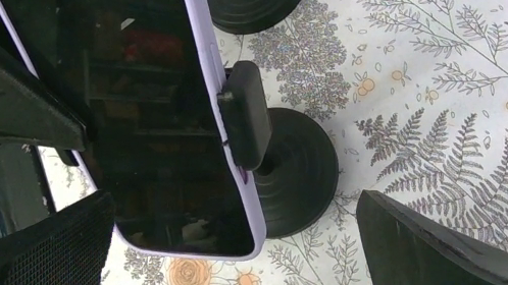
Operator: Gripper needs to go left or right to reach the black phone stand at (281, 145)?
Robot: Right
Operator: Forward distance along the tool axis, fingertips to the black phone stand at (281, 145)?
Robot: About 6.0 inches
